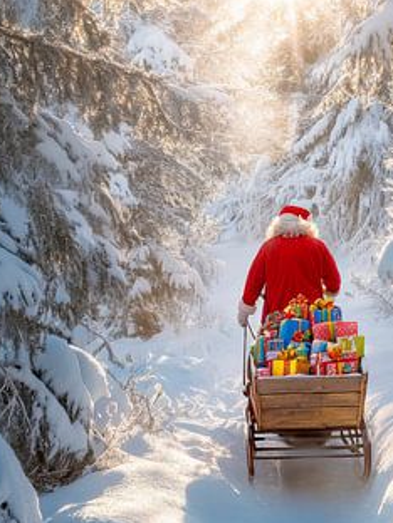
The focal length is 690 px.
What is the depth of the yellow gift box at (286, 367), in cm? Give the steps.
Edges: (270, 367), (305, 367)
True size ≈ 30.7 cm
Size in the image = 305 − 270 = 35 px
Distance = focal length × true size ÷ size in the image = 690 × 30.7 ÷ 35 = 605.2 cm
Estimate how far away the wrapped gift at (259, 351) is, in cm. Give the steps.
Edges: (258, 335), (259, 367)
True size ≈ 30.1 cm
Size in the image = √((259 − 258)² + (367 − 335)²) = 32 px
Distance = focal length × true size ÷ size in the image = 690 × 30.1 ÷ 32 = 649.0 cm
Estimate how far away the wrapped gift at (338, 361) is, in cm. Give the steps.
Edges: (317, 360), (361, 360)
True size ≈ 38.9 cm
Size in the image = 361 − 317 = 44 px
Distance = focal length × true size ÷ size in the image = 690 × 38.9 ÷ 44 = 610.0 cm
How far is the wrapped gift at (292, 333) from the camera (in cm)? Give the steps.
Edges: (278, 331), (309, 331)
True size ≈ 29.1 cm
Size in the image = 309 − 278 = 31 px
Distance = focal length × true size ÷ size in the image = 690 × 29.1 ÷ 31 = 647.7 cm
